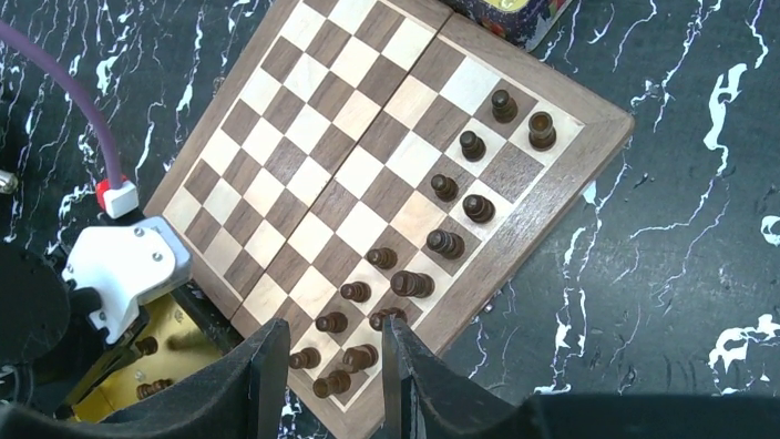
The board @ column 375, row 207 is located 0.209 m from the end effector's fingertips.
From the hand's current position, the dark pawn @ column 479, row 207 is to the right.
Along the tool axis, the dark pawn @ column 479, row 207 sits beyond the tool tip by 0.125 m.
